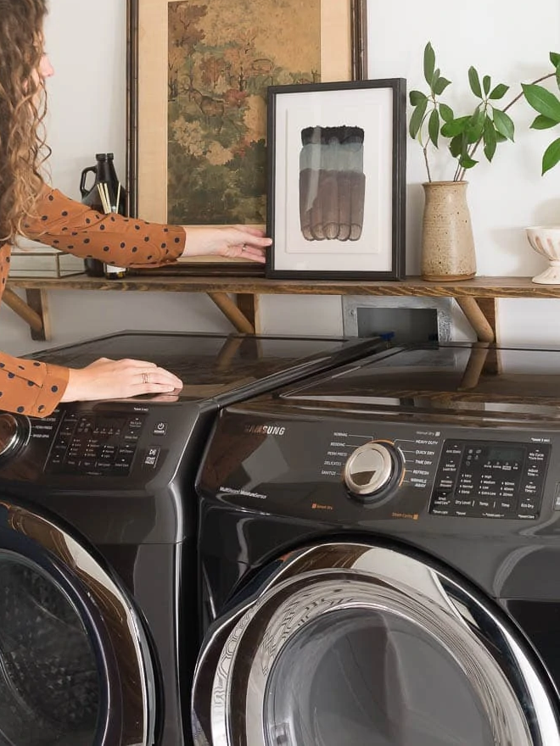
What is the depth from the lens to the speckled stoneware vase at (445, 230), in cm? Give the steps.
Edges: (448, 180), (448, 281)
Physical size across the line of sight ≈ 20.4 cm
Size in pixels = 281 - 180 = 101 px
Focal length ≈ 970 px
Depth = focal length · physical size / size in pixels = 970 · 20.4 / 101 = 195.9 cm
